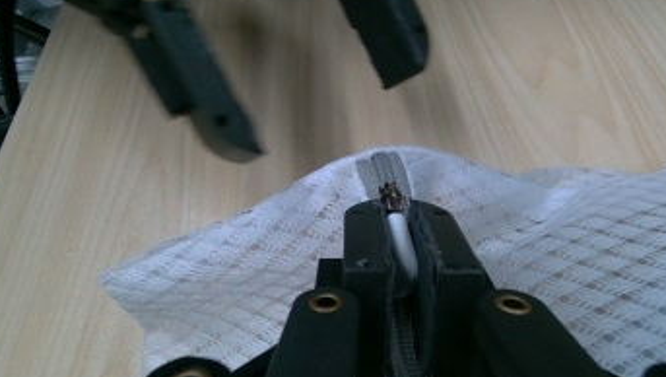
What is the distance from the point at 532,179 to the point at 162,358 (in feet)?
0.453

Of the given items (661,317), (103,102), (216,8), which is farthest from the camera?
(216,8)

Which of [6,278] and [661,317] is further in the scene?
[6,278]

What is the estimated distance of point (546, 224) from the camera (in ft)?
0.439

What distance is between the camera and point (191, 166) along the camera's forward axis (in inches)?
6.90

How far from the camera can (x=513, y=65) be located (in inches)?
7.52

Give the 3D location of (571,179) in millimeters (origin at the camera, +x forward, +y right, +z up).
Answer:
(152, 89, 3)

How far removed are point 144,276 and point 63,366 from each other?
39mm

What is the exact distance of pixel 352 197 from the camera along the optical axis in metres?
0.119

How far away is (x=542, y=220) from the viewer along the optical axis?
13.6cm

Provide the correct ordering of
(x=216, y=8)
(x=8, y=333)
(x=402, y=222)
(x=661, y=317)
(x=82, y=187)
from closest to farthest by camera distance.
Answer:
(x=402, y=222), (x=661, y=317), (x=8, y=333), (x=82, y=187), (x=216, y=8)

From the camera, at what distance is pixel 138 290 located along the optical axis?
0.137 metres

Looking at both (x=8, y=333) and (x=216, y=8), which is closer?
(x=8, y=333)

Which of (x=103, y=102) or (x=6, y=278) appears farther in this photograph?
(x=103, y=102)

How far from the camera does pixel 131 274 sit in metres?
0.139

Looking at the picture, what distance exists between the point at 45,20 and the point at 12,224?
1327 millimetres

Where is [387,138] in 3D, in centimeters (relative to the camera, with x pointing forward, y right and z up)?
(17.4, 2.3, 2.0)

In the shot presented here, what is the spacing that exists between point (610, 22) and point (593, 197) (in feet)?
0.377

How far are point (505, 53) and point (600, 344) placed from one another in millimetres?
142

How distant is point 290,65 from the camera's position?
0.203 metres

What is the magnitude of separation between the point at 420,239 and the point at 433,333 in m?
0.019

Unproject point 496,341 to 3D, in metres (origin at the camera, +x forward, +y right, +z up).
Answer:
(0.059, 0.024, -0.022)

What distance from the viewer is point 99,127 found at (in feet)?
0.631
